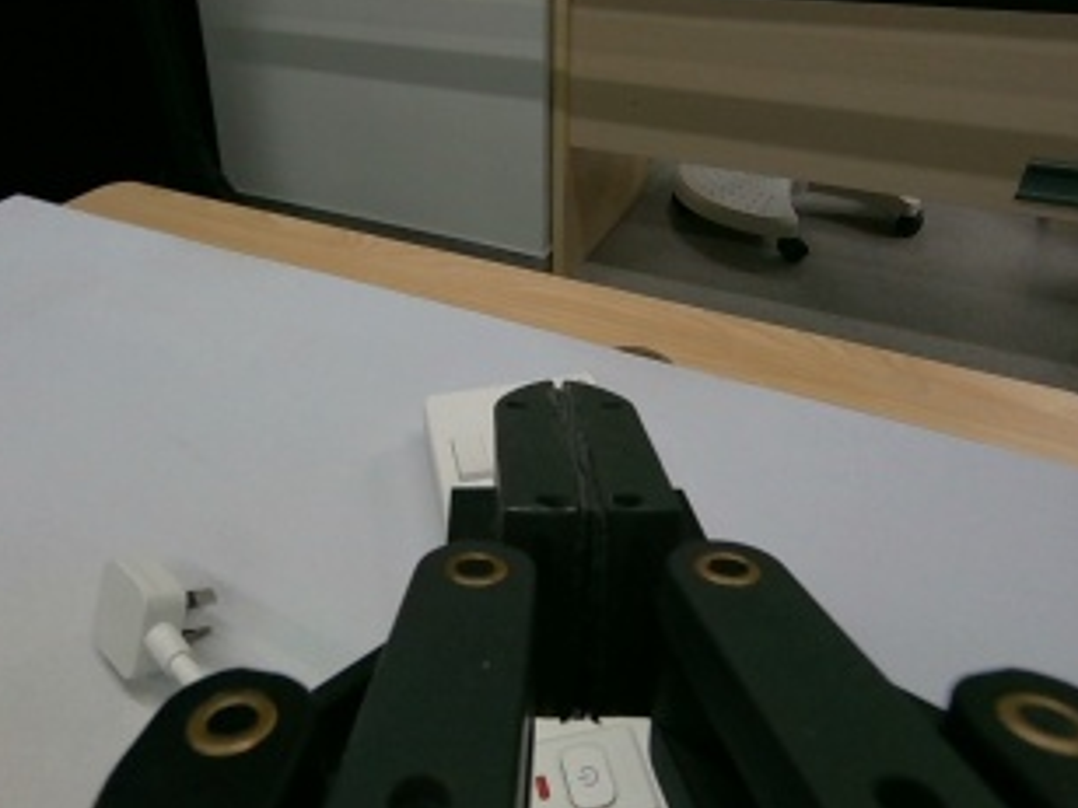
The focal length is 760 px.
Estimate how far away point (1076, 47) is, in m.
1.09
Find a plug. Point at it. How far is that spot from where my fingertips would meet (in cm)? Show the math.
Where the fingertips would meet: at (552, 439), depth ≈ 11.2 cm
Plug: at (145, 603), depth ≈ 26.1 cm
Ahead = object depth − fingertip depth = 26.1 − 11.2 = 14.9 cm
Right of the fingertips ≈ -12.8 cm
Down from the fingertips ≈ 6.5 cm
Distance = √(ahead² + right² + down²) = √(14.9² + (-12.8)² + 6.5²) = 20.7 cm
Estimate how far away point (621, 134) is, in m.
1.46
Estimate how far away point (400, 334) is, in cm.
45.7
